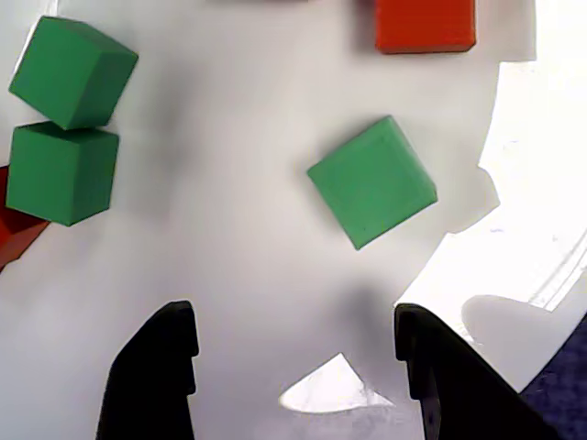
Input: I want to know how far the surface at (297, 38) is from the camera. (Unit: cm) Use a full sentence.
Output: In camera coordinates, the surface at (297, 38) has a depth of 12.7 centimetres.
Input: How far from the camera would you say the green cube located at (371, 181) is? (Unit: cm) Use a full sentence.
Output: The green cube located at (371, 181) is at a depth of 12.1 centimetres.
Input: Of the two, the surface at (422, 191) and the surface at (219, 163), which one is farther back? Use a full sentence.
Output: Ranking the surface at (422, 191) and the surface at (219, 163) by depth, the farther comes out as the surface at (219, 163).
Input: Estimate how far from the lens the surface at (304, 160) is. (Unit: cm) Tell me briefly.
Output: The depth of the surface at (304, 160) is 13.4 centimetres.
